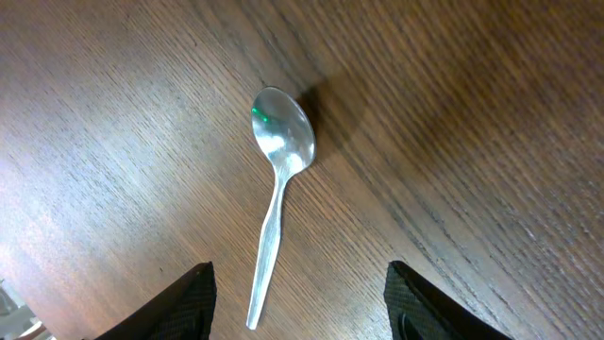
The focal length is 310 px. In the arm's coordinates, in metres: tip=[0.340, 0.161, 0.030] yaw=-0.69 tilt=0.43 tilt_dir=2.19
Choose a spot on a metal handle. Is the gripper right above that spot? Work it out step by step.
Metal handle: at (271, 226)
Where the gripper would land: (338, 223)
Gap right in the picture ≈ -0.033 m
Gap up in the picture ≈ -0.009 m
Picture right, in the arm's axes = (cos(yaw), sin(yaw)) = (cos(-0.69), sin(-0.69)) = (0.771, -0.637)
Picture up, in the arm's axes = (-sin(yaw), cos(yaw)) = (0.637, 0.771)
Move = gap right * picture right + gap up * picture up = -0.033 * (0.771, -0.637) + (-0.009) * (0.637, 0.771) = (-0.031, 0.014) m
Goal = tip + move = (0.340, 0.161) + (-0.031, 0.014) = (0.309, 0.175) m
Distance to move = sqrt((-0.031)^2 + 0.014^2) = 0.034 m
Lined up (within 0.02 m)? 0.034 >= 0.02, so no
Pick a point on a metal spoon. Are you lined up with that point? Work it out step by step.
Metal spoon: at (284, 133)
Where the gripper would land: (338, 223)
Gap right in the picture ≈ -0.017 m
Gap up in the picture ≈ 0.039 m
Picture right, in the arm's axes = (cos(yaw), sin(yaw)) = (cos(-0.69), sin(-0.69)) = (0.771, -0.637)
Picture up, in the arm's axes = (-sin(yaw), cos(yaw)) = (0.637, 0.771)
Move = gap right * picture right + gap up * picture up = -0.017 * (0.771, -0.637) + 0.039 * (0.637, 0.771) = (0.012, 0.041) m
Goal = tip + move = (0.340, 0.161) + (0.012, 0.041) = (0.352, 0.202) m
Distance to move = sqrt(0.012^2 + 0.041^2) = 0.043 m
Lined up (within 0.02 m)? 0.043 >= 0.02, so no
